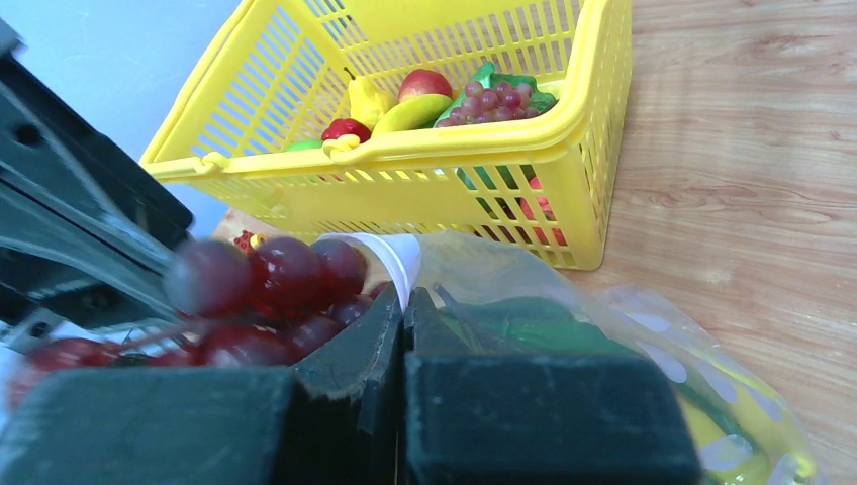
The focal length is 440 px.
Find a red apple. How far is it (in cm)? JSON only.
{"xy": [423, 81], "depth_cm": 55.9}
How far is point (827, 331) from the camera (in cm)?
30.5
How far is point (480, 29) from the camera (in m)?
0.510
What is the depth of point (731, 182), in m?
0.385
